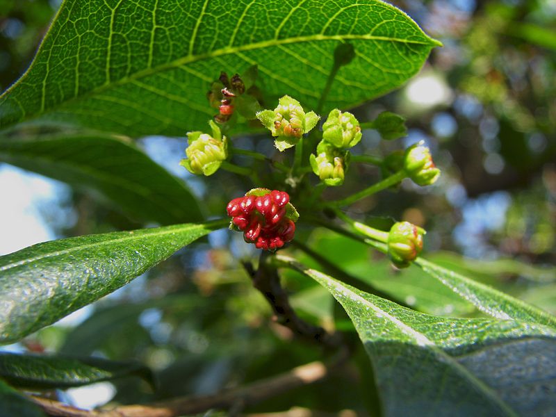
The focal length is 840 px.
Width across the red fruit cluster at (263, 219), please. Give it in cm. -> Around 1.2 centimeters, I'd say.
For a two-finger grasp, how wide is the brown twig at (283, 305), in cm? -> It measures about 0.4 centimeters.
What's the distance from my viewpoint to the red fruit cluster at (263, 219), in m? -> Estimated at 0.142 meters.
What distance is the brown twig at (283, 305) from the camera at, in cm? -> About 15.7 centimeters.
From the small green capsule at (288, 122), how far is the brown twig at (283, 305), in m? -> Around 0.035 meters.
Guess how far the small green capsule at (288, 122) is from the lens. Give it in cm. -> 14.6 centimeters, roughly.
